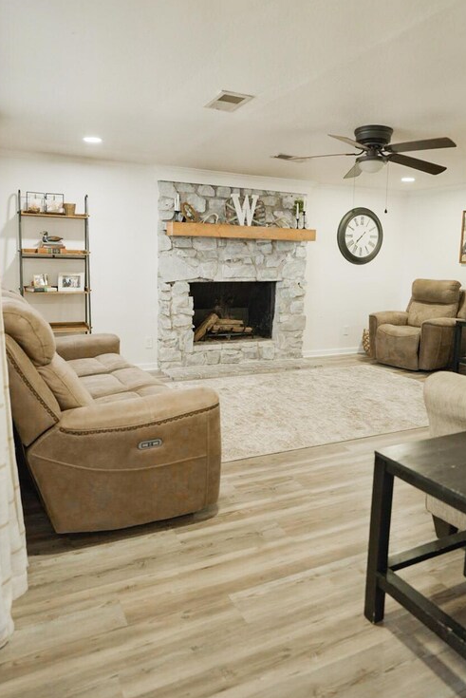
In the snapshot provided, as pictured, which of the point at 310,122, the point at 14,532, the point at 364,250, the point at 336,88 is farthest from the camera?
the point at 364,250

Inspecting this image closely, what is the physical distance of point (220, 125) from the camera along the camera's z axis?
12.4 ft

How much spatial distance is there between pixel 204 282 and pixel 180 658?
4731 millimetres

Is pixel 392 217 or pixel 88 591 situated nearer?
pixel 88 591

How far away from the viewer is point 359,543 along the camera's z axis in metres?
2.29

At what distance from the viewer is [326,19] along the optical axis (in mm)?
2096

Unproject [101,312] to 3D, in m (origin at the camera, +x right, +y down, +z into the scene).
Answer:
(-1.46, -0.41, 5.47)

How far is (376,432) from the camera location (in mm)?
3707

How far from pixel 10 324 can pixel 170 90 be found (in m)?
1.92

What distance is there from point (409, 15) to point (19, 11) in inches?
68.3

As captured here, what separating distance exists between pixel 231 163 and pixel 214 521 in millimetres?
3962

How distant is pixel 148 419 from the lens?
7.41 ft

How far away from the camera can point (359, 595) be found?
6.33ft

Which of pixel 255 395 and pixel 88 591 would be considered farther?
pixel 255 395

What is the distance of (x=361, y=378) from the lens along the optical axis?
5.51 meters

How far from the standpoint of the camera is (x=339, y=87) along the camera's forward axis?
2.90 metres

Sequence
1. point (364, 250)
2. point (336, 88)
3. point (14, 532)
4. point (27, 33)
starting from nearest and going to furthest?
point (14, 532), point (27, 33), point (336, 88), point (364, 250)

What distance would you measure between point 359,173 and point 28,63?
252cm

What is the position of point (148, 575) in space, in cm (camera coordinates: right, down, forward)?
(-34, 93, 207)

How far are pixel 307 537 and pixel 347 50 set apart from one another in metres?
2.41

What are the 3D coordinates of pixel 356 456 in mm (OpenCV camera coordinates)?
(827, 711, 3274)

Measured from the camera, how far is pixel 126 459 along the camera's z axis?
7.31 feet

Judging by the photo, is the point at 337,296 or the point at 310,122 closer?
the point at 310,122
